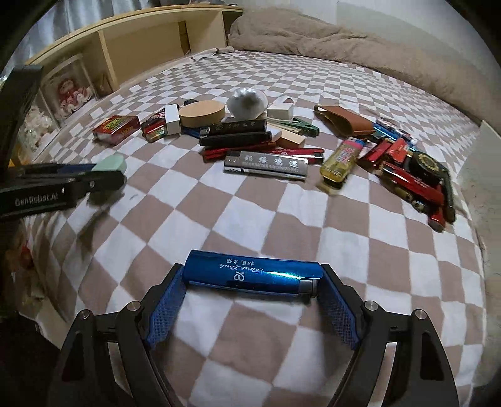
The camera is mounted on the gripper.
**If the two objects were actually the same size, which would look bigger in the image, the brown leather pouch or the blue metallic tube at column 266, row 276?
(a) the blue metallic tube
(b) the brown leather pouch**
(a) the blue metallic tube

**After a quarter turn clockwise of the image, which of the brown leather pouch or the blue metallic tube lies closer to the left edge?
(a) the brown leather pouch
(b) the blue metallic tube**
(b) the blue metallic tube

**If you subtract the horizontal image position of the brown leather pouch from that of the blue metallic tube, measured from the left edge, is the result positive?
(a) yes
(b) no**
(b) no

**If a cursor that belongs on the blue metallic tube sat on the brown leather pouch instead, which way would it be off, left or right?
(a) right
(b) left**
(a) right

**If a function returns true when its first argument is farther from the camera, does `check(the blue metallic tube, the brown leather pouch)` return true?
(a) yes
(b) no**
(b) no

